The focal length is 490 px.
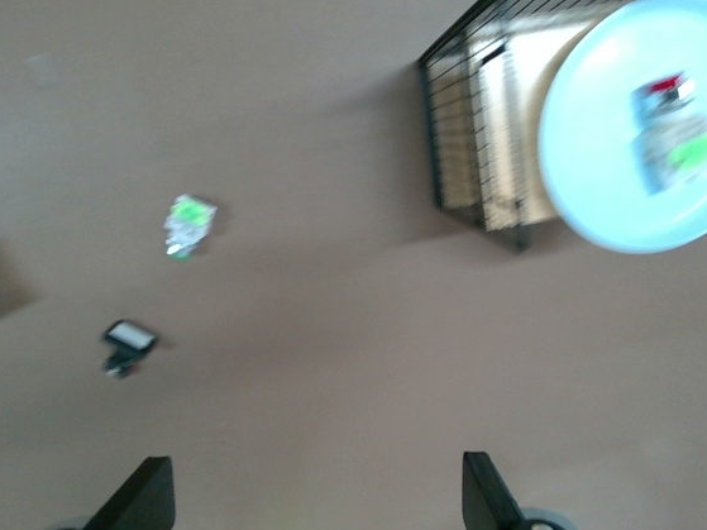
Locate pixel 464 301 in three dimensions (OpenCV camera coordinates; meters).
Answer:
(0.131, 0.044, 0.579)

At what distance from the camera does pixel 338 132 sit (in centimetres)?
52.6

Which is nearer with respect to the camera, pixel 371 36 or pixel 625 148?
pixel 625 148

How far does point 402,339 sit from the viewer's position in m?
0.586

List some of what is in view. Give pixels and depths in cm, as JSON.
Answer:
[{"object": "plate", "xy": [601, 185], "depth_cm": 38.0}, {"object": "red button", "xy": [665, 86], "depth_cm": 35.7}]

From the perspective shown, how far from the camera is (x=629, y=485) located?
655mm

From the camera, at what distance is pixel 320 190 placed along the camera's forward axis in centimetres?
53.9

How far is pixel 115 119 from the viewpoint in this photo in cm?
51.0

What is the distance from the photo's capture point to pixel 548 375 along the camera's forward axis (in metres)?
0.608

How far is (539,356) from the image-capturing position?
601 millimetres

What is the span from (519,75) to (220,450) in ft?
1.748

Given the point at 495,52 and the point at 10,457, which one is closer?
the point at 495,52

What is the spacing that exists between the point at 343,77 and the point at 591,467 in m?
0.585

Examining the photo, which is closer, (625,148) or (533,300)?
(625,148)

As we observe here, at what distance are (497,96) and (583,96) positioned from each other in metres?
0.063

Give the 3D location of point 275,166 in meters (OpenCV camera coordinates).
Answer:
(-0.084, -0.106, 0.530)

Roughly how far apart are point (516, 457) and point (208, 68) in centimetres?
59.5

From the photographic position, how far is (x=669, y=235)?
0.393m
